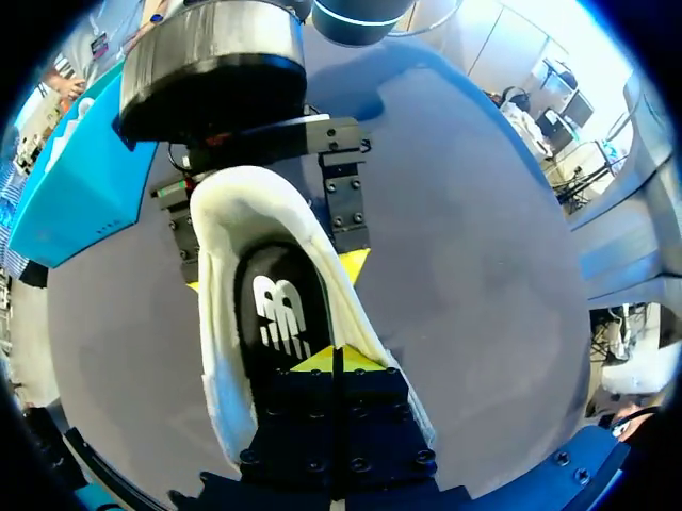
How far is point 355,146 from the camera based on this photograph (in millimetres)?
103

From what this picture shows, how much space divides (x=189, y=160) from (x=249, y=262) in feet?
0.246

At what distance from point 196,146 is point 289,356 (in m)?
0.131

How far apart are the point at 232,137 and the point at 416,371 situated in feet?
0.686

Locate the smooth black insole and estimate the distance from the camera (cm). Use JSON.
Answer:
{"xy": [279, 308], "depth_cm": 13.2}

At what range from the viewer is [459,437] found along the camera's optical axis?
5.84 inches

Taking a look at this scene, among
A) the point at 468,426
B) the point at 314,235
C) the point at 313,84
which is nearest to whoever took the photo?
the point at 314,235

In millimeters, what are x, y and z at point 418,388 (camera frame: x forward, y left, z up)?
(163, -68, -109)

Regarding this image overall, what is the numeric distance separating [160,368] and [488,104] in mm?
672

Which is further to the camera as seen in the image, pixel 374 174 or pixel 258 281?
pixel 374 174

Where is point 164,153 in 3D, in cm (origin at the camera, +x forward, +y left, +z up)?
(21.0, 23.6, 14.5)

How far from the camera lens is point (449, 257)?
0.199m

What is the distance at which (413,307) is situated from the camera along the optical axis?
183 millimetres

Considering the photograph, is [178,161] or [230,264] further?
[178,161]

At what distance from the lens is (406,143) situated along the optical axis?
0.237 metres

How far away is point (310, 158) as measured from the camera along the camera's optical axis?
21.8cm

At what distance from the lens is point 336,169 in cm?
11.5

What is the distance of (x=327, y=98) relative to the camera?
25.2 cm
